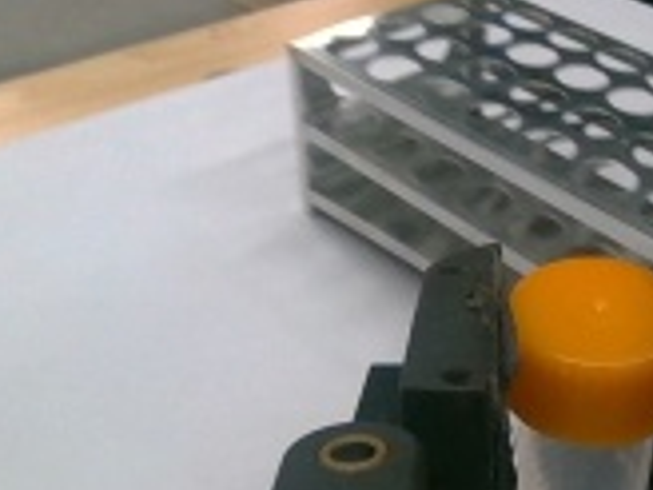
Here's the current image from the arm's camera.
Which sits in front relative to the camera, the orange-capped tube at 595,408 or pixel 551,33? Return JSON. Answer: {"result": "orange-capped tube at 595,408"}
How far back from the lens is pixel 121,209? Report lengths in mm. Return JSON. Answer: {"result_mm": 374}
which one closer to camera, pixel 157,193 or pixel 400,316? Return JSON. Answer: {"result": "pixel 400,316"}
Which is farther away in this picture, pixel 209,412 or pixel 193,248? Return JSON. Answer: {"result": "pixel 193,248"}
how far is it the orange-capped tube at 595,408 to pixel 551,33
Report lengths in mm. Return JSON. Answer: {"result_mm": 262}
Compute the depth of pixel 145,264 in camera coordinates. Report lengths in mm. Return JSON. Answer: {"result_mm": 344}
How distant is pixel 209,412 from pixel 157,193? Report lengths in mm. Return JSON. Answer: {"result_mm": 130}
If you measured straight from pixel 193,248 to pixel 400,316 with a ruler, what would you get? Report lengths in mm. Return JSON. Answer: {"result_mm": 89}
